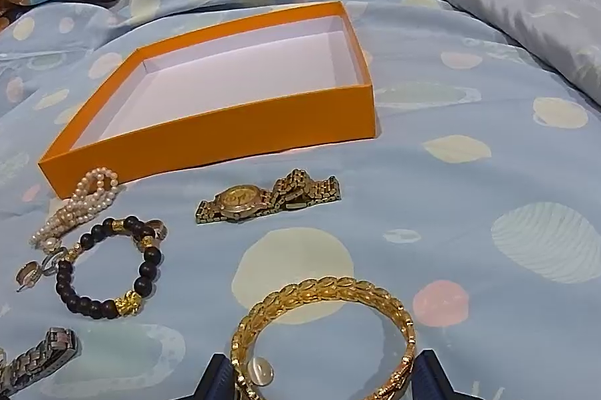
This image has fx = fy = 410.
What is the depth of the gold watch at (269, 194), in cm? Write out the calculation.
Physical size ≈ 6.9 cm
Edge pixels: (196, 211), (337, 180)
Size in pixels = √((337 − 196)² + (211 − 180)²) = 144 px
Distance from the camera = focal length × physical size / size in pixels = 410 × 6.9 / 144 = 19.6 cm
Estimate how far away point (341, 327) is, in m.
0.140
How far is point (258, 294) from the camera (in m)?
0.155
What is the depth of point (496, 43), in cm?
27.7
